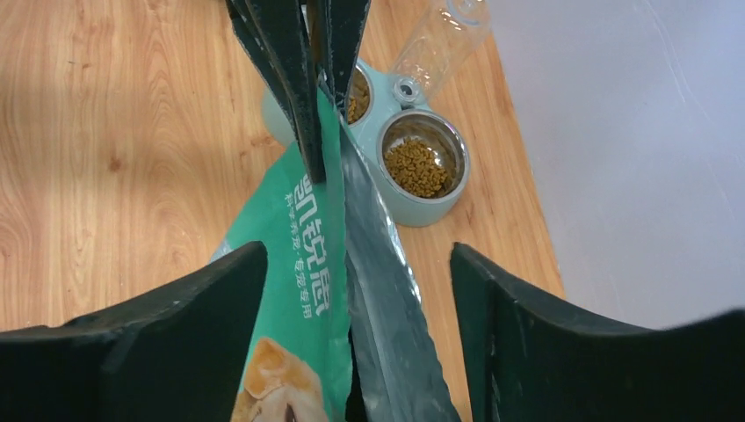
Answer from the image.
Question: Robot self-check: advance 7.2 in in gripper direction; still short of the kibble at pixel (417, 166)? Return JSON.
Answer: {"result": true}

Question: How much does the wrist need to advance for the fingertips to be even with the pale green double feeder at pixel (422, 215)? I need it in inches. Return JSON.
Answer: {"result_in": 9.2}

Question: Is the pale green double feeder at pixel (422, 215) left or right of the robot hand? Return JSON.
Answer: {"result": "right"}

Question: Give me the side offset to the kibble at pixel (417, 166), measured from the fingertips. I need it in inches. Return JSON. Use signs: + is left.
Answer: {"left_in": -2.9}

